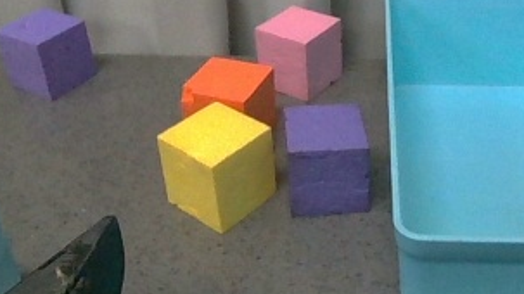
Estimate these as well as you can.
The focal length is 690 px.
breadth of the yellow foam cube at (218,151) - 0.09 meters
